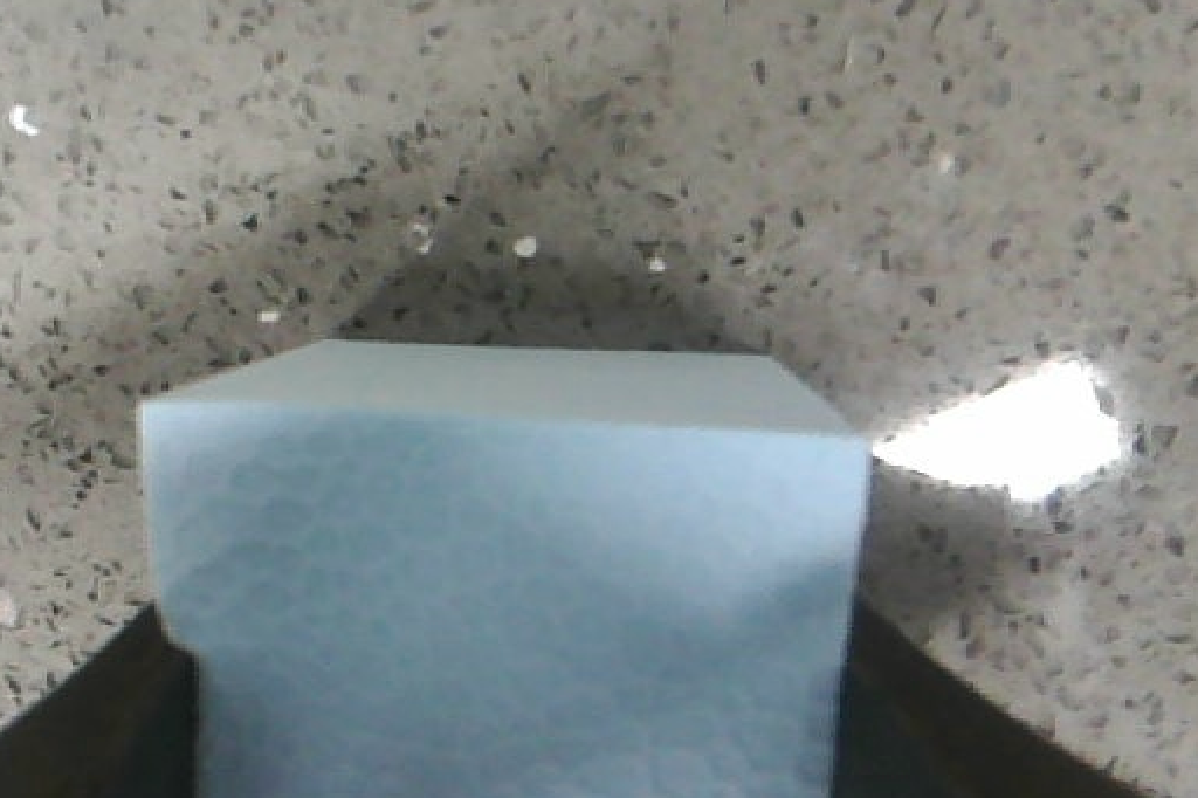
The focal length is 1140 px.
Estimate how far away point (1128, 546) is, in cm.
14.6
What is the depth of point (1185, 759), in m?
0.148
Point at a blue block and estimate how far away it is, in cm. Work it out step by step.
Pixel: (511, 602)
Edge pixels: (202, 670), (838, 670)
Size in pixels = 838 - 202 = 636 px
True size ≈ 5.3 cm
Depth = focal length × true size / size in pixels = 1140 × 5.3 / 636 = 9.5 cm
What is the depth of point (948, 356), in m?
0.146
